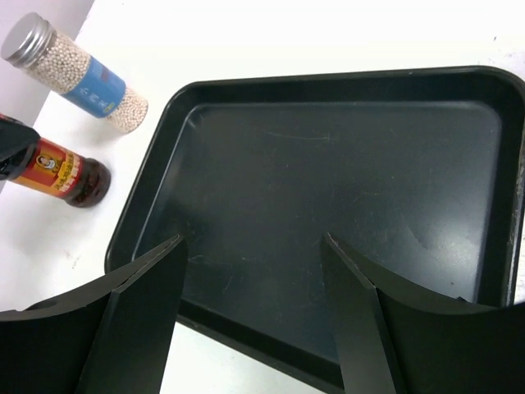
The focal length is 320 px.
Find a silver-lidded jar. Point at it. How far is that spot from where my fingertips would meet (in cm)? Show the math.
Where the fingertips would meet: at (253, 241), depth ≈ 14.9 cm
Silver-lidded jar: at (35, 47), depth ≈ 31.2 cm
Ahead = object depth − fingertip depth = 31.2 − 14.9 = 16.3 cm
Right of the fingertips ≈ -21.9 cm
Down from the fingertips ≈ -16.9 cm
Straight-line distance = √(ahead² + right² + down²) = √(16.3² + (-21.9)² + (-16.9)²) = 32.1 cm
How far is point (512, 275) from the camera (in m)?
0.181
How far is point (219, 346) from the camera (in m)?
0.270
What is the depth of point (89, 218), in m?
0.409
